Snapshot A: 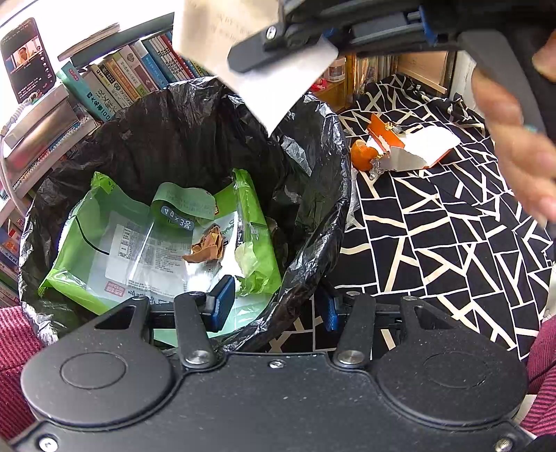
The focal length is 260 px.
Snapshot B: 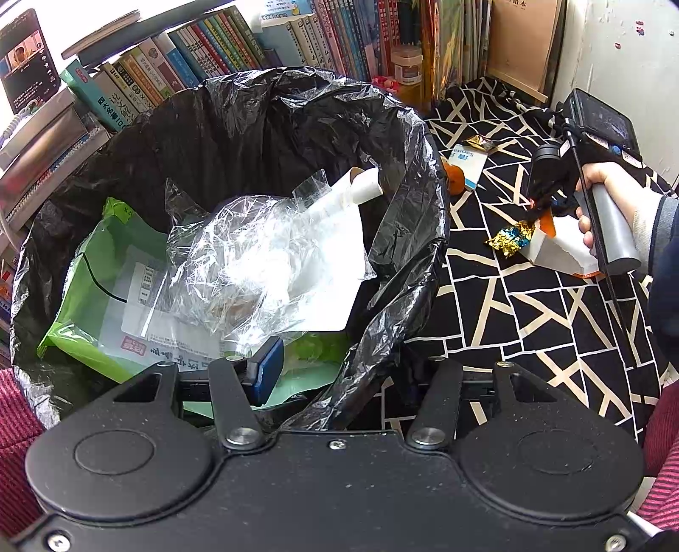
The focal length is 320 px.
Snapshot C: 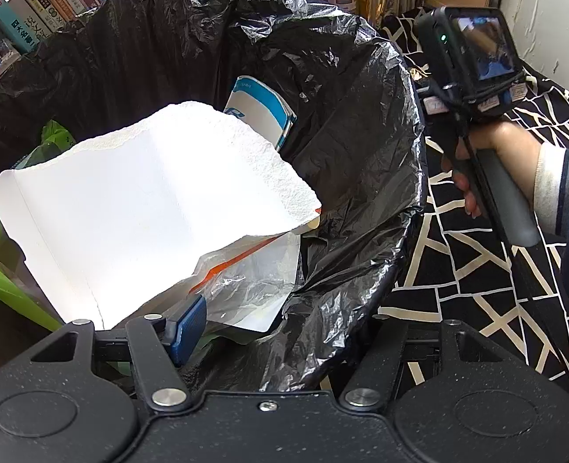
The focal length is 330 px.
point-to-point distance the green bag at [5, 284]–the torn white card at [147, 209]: 4 in
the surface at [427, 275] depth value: 12 in
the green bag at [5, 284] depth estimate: 5 in
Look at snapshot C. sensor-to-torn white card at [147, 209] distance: 7 in
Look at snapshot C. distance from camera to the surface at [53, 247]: 6 in
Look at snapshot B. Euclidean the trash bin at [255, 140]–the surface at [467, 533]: 11 in
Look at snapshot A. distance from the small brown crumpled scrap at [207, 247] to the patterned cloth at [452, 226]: 14 in
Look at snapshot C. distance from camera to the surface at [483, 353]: 3 in
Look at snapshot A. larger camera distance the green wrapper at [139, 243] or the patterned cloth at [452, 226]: the patterned cloth
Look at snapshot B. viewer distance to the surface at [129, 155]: 9 in
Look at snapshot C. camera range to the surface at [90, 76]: 9 in
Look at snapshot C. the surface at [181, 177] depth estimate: 7 in
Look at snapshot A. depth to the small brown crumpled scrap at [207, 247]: 11 in
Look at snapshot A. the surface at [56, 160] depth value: 9 in
